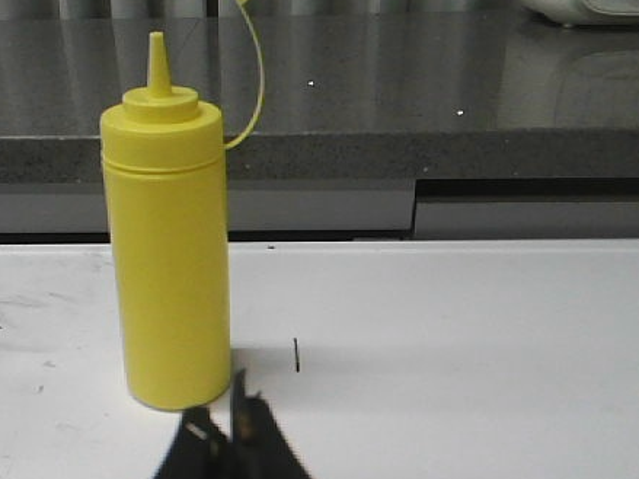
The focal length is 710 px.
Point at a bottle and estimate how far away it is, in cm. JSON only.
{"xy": [165, 134], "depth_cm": 32.8}
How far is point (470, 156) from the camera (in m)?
0.540
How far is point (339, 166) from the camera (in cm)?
55.2
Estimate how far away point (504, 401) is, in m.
0.402
